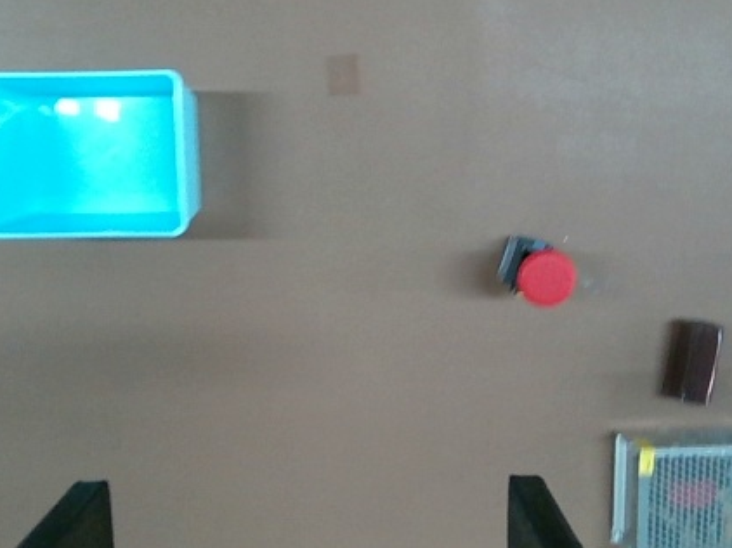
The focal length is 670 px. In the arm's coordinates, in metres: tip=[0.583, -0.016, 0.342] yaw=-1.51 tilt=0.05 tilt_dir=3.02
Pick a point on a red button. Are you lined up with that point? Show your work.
Red button: at (549, 274)
Where the gripper would land: (347, 254)
Gap right in the image ≈ 0.138 m
Gap up in the image ≈ -0.004 m
Image right, in the arm's axes = (cos(yaw), sin(yaw)) = (cos(-1.51), sin(-1.51)) = (0.061, -0.998)
Image up, in the arm's axes = (-sin(yaw), cos(yaw)) = (0.998, 0.061)
Move = gap right × image right + gap up × image up = 0.138 × (0.061, -0.998) + (-0.004) × (0.998, 0.061) = (0.004, -0.138) m
New position = tip + move = (0.583, -0.016) + (0.004, -0.138) = (0.587, -0.154) m
Distance to move = √(0.004² + (-0.138)²) = 0.138 m
Lined up (within 0.02 m)? 0.138 ≥ 0.02, so no
